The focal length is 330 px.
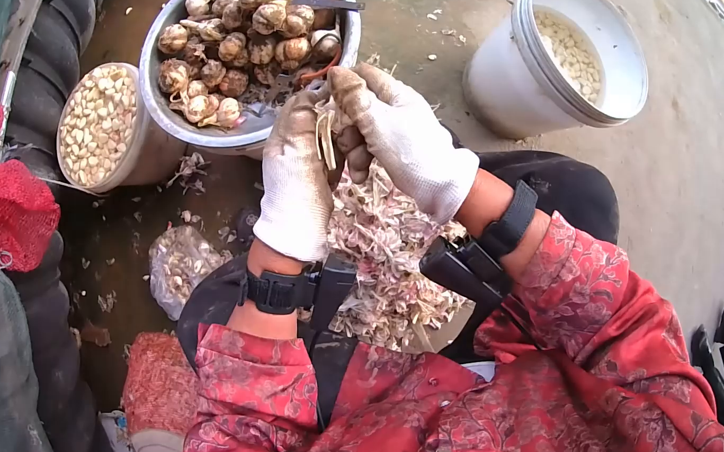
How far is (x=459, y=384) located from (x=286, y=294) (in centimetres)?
21.3

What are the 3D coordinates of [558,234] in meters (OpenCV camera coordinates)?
(0.149, 0.004, 0.216)

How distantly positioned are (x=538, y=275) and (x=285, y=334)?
8.46 inches

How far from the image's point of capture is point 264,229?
0.252 m

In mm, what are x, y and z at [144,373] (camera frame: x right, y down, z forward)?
(-512, 328, 572)

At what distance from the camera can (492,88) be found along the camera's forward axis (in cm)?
62.9

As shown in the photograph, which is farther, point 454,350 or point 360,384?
point 454,350

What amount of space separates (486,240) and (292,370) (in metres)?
0.202

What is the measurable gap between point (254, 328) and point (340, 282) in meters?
0.085

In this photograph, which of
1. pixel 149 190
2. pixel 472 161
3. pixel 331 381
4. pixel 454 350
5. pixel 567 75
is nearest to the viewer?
pixel 472 161

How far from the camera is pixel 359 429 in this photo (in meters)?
0.238

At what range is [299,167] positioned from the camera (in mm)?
235

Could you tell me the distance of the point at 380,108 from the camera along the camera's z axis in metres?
0.222

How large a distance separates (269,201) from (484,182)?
6.42 inches

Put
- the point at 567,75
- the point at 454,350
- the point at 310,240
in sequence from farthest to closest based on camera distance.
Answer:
the point at 567,75
the point at 454,350
the point at 310,240

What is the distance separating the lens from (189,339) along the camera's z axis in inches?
11.72

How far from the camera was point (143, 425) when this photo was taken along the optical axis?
0.503 meters

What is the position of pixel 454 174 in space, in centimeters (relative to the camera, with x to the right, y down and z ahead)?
(6.3, -3.6, 21.7)

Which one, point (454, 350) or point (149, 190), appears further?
point (149, 190)

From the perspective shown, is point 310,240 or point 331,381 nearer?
point 310,240

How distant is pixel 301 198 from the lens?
9.38 inches

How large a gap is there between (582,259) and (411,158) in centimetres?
15.2

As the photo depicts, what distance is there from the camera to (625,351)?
0.164 metres
